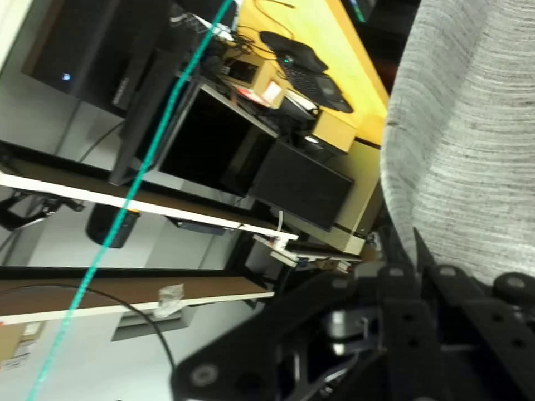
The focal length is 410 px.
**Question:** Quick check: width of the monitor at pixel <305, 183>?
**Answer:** approximately 0.34 m

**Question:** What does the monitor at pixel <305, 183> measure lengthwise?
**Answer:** approximately 0.57 m

